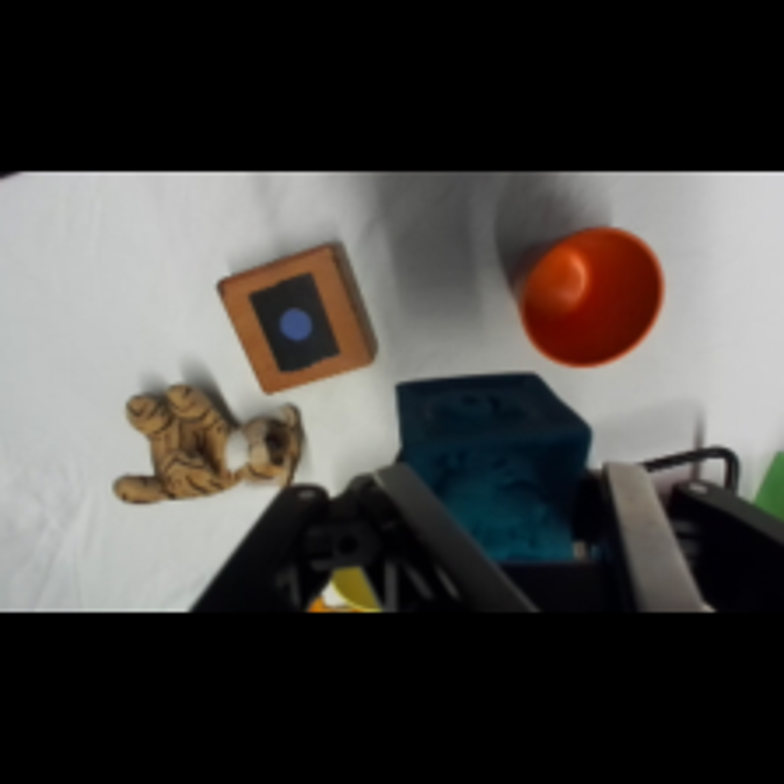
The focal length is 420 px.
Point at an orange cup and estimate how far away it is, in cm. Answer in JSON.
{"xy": [589, 295], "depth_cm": 29.8}
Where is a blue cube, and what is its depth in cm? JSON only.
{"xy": [491, 453], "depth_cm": 12.1}
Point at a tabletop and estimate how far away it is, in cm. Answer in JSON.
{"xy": [106, 281], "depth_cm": 32.6}
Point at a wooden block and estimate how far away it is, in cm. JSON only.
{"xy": [295, 316], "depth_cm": 29.0}
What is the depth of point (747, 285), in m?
0.297
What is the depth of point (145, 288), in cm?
32.6
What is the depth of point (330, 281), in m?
0.280
